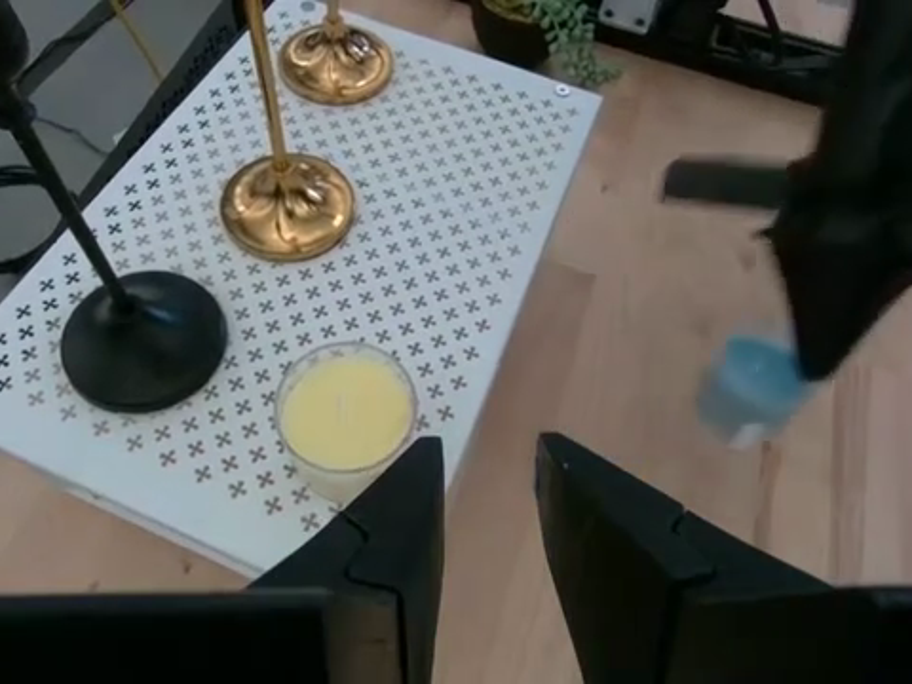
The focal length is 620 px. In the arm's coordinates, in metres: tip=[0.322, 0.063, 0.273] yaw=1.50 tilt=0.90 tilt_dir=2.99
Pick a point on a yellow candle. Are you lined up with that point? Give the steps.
Yellow candle: pixel (348, 401)
Spot straight below the gripper: (398, 636)
Error right in the picture ≈ -0.029 m
Error up in the picture ≈ 0.059 m
Picture right, in the arm's axes = (cos(yaw), sin(yaw)) = (cos(1.50), sin(1.50)) = (0.071, 0.997)
Picture up, in the arm's axes = (-sin(yaw), cos(yaw)) = (-0.997, 0.071)
Move = error right × picture right + error up × picture up = -0.029 × (0.071, 0.997) + 0.059 × (-0.997, 0.071) = (-0.061, -0.025) m
New position = tip + move = (0.322, 0.063) + (-0.061, -0.025) = (0.261, 0.038) m
Length of the move = √((-0.061)² + (-0.025)²) = 0.066 m
Lined up (within 0.02 m)? 0.066 ≥ 0.02, so no
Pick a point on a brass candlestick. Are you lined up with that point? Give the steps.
Brass candlestick: pixel (335, 56)
Spot straight below the gripper: (398, 636)
Error right in the picture ≈ -0.052 m
Error up in the picture ≈ 0.282 m
Picture right, in the arm's axes = (cos(yaw), sin(yaw)) = (cos(1.50), sin(1.50)) = (0.071, 0.997)
Picture up, in the arm's axes = (-sin(yaw), cos(yaw)) = (-0.997, 0.071)
Move = error right × picture right + error up × picture up = -0.052 × (0.071, 0.997) + 0.282 × (-0.997, 0.071) = (-0.285, -0.032) m
New position = tip + move = (0.322, 0.063) + (-0.285, -0.032) = (0.037, 0.031) m
Length of the move = √((-0.285)² + (-0.032)²) = 0.287 m
Lined up (within 0.02 m)? 0.287 ≥ 0.02, so no
